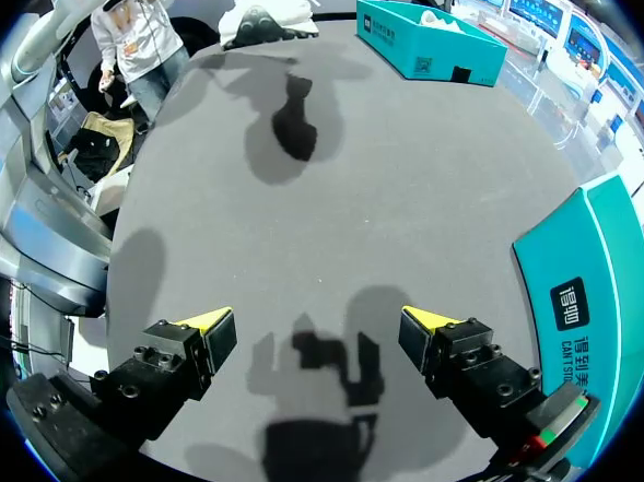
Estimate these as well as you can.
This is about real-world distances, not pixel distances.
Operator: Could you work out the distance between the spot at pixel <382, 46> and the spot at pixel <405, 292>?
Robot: 58.4 centimeters
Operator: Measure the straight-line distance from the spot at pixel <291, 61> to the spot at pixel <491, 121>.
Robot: 49.4 centimeters
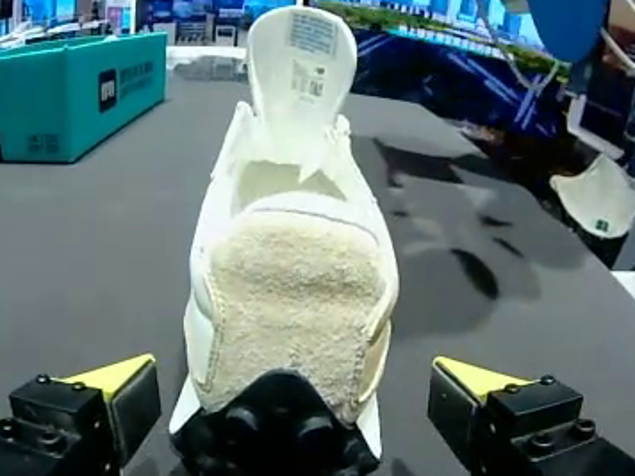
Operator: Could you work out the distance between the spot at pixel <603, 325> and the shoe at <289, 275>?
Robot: 28.9 centimeters
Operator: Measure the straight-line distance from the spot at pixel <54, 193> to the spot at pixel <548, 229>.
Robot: 53.9 centimeters
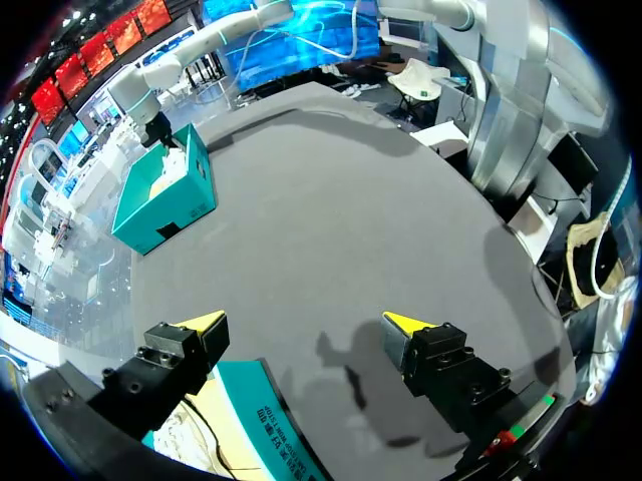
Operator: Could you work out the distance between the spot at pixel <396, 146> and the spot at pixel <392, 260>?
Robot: 34.7 centimeters
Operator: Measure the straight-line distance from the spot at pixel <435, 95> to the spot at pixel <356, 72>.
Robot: 199.6 centimeters
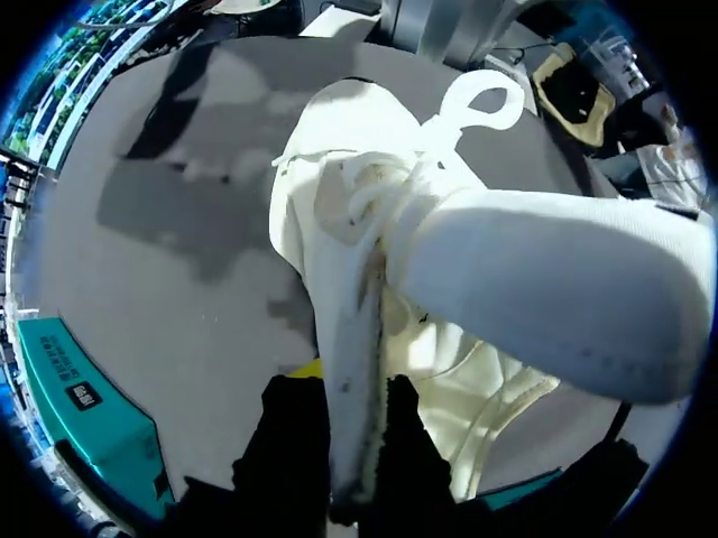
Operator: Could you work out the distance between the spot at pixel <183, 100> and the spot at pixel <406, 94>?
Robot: 32.1 centimeters
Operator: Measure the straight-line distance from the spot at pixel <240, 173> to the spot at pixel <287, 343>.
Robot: 17.8 centimeters
